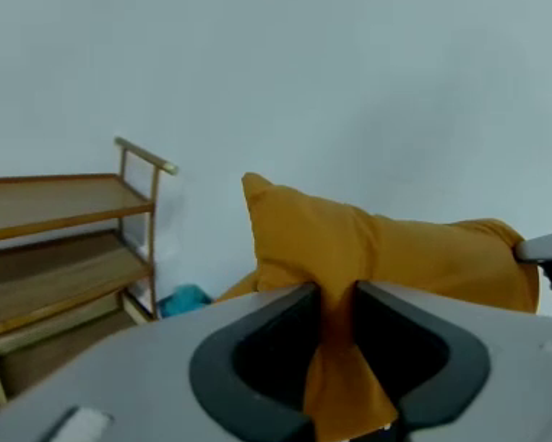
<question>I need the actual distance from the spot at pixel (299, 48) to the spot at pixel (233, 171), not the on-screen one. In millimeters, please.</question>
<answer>362 mm.</answer>
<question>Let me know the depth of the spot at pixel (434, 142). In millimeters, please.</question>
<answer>342 mm.</answer>
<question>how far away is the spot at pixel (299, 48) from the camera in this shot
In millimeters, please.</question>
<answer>414 mm.</answer>
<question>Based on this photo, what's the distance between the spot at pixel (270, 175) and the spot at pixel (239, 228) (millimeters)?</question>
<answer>200 mm.</answer>
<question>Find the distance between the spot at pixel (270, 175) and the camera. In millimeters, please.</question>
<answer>556 mm.</answer>
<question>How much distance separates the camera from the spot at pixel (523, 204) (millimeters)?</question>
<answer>277 mm.</answer>
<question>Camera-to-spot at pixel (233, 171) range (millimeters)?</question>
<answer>611 mm.</answer>
